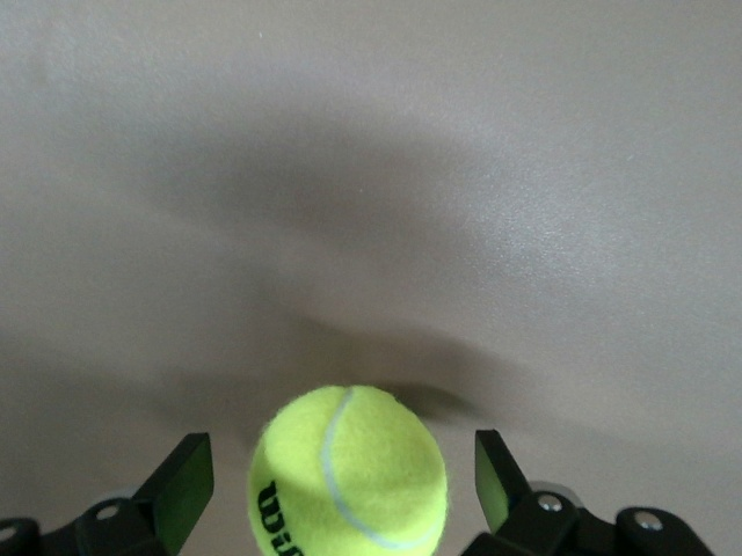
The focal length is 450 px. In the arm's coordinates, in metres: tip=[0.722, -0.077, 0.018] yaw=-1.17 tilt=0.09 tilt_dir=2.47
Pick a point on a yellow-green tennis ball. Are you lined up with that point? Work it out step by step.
Yellow-green tennis ball: pixel (346, 481)
Going straight down, the gripper lands at: (344, 442)
Gap right in the image ≈ 0.004 m
Gap up in the image ≈ 0.002 m
Image right, in the arm's axes = (cos(yaw), sin(yaw)) = (cos(-1.17), sin(-1.17)) = (0.390, -0.921)
Image up, in the arm's axes = (-sin(yaw), cos(yaw)) = (0.921, 0.390)
Move = gap right · image right + gap up · image up = 0.004 · (0.390, -0.921) + 0.002 · (0.921, 0.390) = (0.003, -0.003) m
New position = tip + move = (0.722, -0.077) + (0.003, -0.003) = (0.725, -0.080) m
Distance to move = √(0.003² + (-0.003)²) = 0.004 m
Lined up (within 0.02 m)? 0.004 < 0.02, so yes
